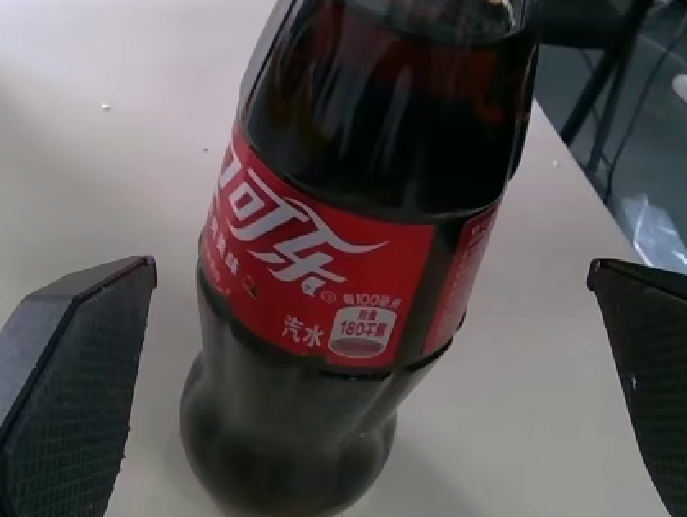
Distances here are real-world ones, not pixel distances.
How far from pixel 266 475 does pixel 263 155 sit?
0.273ft

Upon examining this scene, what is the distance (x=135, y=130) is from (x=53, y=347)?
0.688 ft

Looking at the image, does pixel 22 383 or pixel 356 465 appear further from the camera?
pixel 356 465

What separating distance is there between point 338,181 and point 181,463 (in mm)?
109

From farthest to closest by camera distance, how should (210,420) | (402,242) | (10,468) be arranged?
(210,420), (402,242), (10,468)

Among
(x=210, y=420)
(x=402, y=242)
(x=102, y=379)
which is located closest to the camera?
(x=102, y=379)

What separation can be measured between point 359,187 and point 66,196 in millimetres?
165

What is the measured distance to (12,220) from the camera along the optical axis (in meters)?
0.212

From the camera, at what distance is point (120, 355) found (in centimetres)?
8.7

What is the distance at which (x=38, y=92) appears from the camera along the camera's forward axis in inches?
10.36

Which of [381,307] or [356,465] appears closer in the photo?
[381,307]

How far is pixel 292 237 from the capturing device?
10.2 cm

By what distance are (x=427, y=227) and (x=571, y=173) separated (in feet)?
0.803

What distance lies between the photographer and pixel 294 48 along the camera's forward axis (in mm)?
95

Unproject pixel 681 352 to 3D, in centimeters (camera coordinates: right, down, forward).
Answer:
(4.1, 1.1, 8.2)

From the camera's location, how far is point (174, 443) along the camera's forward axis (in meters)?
0.175

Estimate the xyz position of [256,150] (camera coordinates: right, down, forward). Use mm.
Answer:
(-14, -17, 101)

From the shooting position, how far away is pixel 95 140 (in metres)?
0.251

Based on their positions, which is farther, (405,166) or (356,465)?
(356,465)

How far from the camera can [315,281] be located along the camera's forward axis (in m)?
0.105

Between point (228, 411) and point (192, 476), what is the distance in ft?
0.126

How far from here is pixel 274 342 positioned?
0.376 feet

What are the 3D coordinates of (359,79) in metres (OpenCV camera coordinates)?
(0.002, -0.025, 0.091)
